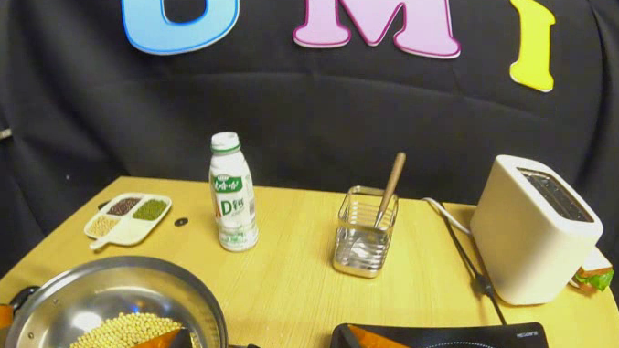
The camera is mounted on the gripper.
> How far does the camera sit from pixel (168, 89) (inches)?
25.3 in
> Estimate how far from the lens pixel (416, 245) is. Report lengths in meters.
0.482 m
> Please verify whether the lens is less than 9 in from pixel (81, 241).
No
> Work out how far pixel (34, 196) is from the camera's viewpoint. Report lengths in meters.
0.625 m
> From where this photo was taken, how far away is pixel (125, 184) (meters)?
0.693 m
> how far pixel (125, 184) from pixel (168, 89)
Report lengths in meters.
0.315 m
